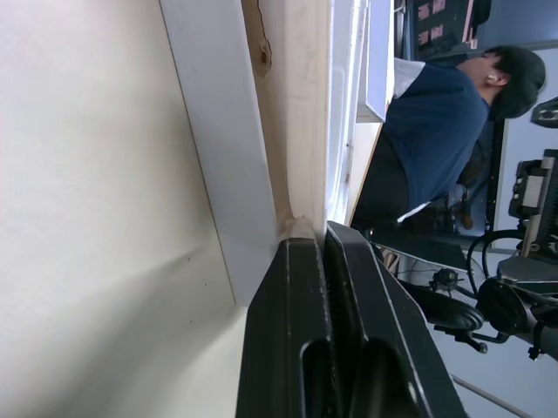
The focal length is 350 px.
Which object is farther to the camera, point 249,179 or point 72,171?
point 249,179

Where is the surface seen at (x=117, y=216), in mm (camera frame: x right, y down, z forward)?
(-33, 1, 70)

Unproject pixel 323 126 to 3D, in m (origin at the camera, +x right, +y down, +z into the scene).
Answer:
(0.010, -0.019, 0.079)

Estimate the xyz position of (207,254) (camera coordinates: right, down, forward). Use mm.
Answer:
(-20, 12, 96)

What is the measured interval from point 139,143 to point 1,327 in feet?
0.136

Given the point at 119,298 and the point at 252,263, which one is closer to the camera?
the point at 119,298

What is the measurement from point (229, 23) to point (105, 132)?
0.034 m

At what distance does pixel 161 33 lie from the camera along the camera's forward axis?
0.241ft

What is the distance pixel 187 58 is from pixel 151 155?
0.077ft

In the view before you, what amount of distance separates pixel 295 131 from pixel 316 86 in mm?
12

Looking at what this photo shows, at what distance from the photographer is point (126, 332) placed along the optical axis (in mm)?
74

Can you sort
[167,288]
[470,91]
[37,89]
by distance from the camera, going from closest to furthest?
[37,89] → [167,288] → [470,91]

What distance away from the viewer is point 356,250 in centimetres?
7.4

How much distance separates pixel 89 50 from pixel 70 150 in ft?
0.063

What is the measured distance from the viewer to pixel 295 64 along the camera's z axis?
75mm

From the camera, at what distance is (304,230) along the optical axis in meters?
0.087

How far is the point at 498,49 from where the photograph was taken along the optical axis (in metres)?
0.947

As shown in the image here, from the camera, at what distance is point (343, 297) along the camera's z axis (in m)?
0.065

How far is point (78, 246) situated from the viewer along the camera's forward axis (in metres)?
0.064

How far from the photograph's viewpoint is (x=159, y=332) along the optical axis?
0.270 feet

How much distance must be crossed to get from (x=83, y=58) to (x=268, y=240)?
0.059 m

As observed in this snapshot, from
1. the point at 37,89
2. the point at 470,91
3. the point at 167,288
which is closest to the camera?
the point at 37,89
